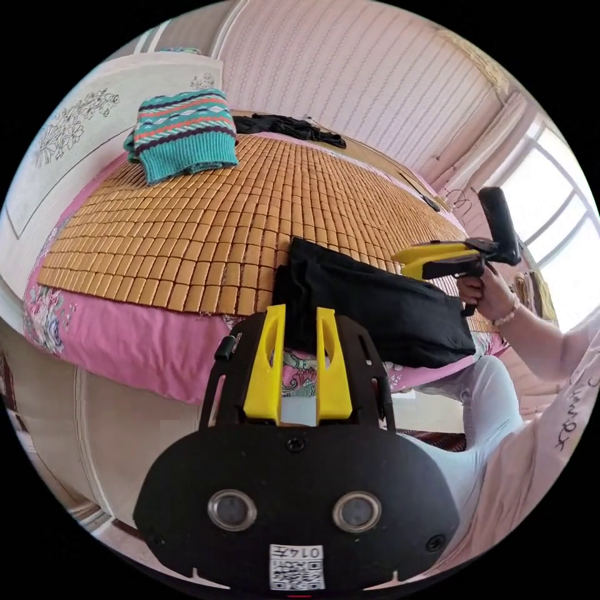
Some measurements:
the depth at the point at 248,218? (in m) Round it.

The depth is 0.27 meters.

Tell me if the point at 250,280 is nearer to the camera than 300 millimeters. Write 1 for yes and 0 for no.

1

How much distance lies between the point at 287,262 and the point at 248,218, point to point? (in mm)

Approximately 113 millimeters.

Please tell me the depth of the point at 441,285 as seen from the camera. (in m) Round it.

The camera is 0.41 meters from the point at 441,285.

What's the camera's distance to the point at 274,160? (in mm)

Looks like 429 millimeters.

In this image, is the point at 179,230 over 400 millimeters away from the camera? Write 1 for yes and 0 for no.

0

